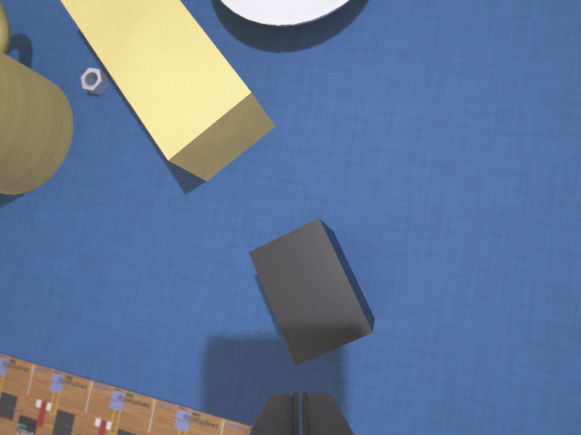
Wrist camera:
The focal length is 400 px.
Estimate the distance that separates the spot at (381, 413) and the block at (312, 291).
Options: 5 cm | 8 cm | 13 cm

8 cm

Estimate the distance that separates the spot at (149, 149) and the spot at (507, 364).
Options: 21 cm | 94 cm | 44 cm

21 cm

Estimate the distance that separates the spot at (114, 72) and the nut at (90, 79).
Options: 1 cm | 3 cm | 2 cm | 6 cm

6 cm

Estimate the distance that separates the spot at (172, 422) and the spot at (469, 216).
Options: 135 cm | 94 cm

94 cm

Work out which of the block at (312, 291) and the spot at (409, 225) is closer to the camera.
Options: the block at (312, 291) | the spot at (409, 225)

the block at (312, 291)

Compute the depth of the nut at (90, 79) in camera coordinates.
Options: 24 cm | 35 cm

24 cm

